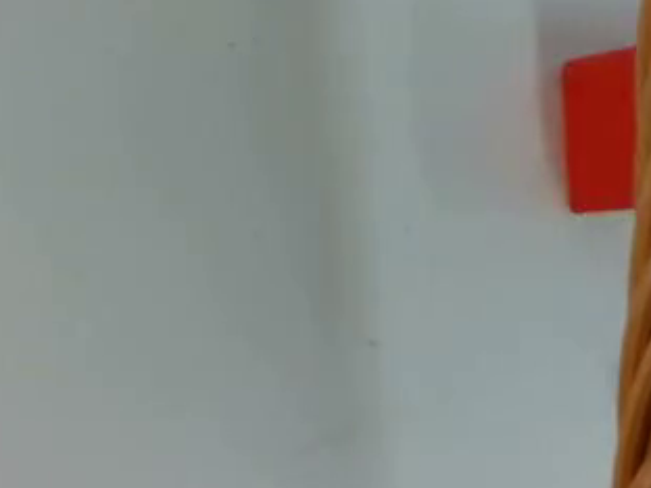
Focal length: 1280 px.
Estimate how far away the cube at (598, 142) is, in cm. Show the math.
Actual size ~ 4.9 cm
Opposite edges: (598, 53), (598, 211)
Size in pixels = 211 - 53 = 158 px
Depth = focal length * actual size / size in pixels = 1280 * 4.9 / 158 = 39.7 cm
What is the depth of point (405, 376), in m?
0.379
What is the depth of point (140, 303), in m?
0.336
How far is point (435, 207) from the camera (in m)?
0.384
